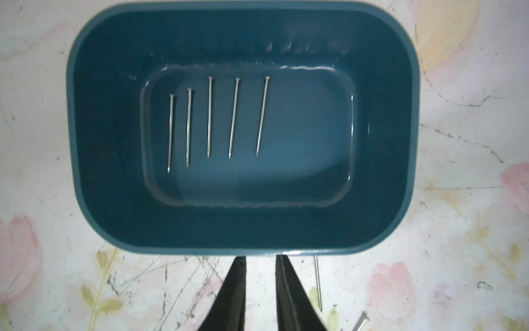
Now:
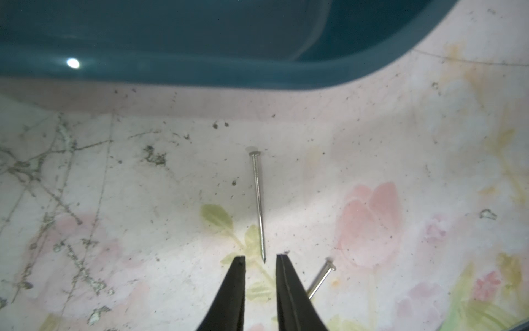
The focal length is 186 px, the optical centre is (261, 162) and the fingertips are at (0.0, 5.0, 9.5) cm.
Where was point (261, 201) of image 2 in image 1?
[318, 272]
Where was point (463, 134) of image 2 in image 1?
[449, 231]
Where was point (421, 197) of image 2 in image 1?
[426, 272]
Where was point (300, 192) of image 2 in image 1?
[342, 267]
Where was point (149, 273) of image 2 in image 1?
[253, 314]
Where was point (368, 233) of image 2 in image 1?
[390, 295]
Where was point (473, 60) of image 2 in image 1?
[446, 188]
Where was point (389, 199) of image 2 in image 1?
[402, 272]
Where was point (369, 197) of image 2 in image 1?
[387, 270]
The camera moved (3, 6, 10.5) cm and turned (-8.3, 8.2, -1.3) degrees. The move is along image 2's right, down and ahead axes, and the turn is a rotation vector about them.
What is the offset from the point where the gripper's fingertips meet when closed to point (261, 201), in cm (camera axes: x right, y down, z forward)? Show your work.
Match in image 1: (318, 272)
Lens distortion: small, but non-square pixels can throw off triangulation
Estimated depth ≈ 12.1 cm
Right of the camera = (x − centre x) × depth ÷ focal length = (261 − 261) × 12.1 ÷ 186 = 0.0 cm
Down from the camera = (y − centre y) × depth ÷ focal length = (201 − 162) × 12.1 ÷ 186 = 2.5 cm
Offset = (right, down, depth) − fingertips = (0.0, 2.5, 12.1) − (0.0, 5.0, 9.5) = (0.0, -2.5, 2.6) cm
Between the fingers? no
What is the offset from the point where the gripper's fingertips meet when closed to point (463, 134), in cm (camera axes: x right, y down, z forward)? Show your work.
Match in image 1: (449, 231)
Lens distortion: small
Corrected for the turn = (449, 231) rotated by (8.3, -8.2, 1.3) degrees = (395, 199)
Disparity in x = 395 − 463 = -68 px
Pixels from centre = 395 − 261 = 134 px
Depth = (focal length × move right − pixels from centre × move ahead) ÷ disparity = (186 × 3 − 134 × 10.5) ÷ (-68) = (558 − 1407) ÷ (-68) = -849 ÷ (-68) = 12.5 cm
Right of the camera ≈ 13.6 cm
Down from the camera ≈ -1.7 cm
Offset = (right, down, depth) − fingertips = (13.6, -1.7, 12.5) − (0.0, 5.0, 9.5) = (13.6, -6.7, 3.0) cm
Between the fingers? no
